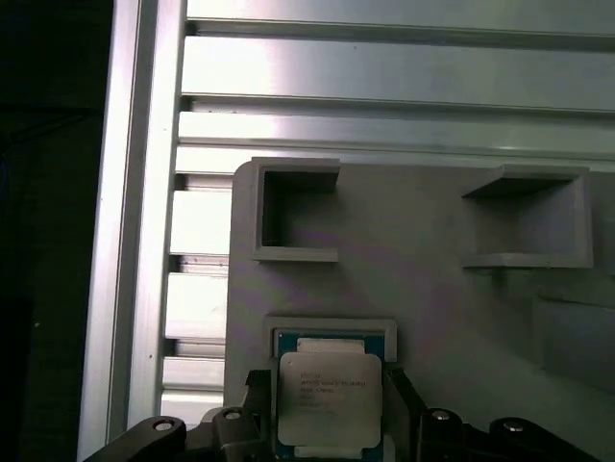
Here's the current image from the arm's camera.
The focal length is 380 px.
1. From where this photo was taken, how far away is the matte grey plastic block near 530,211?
around 16.8 centimeters
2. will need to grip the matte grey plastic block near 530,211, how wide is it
around 4.8 centimeters
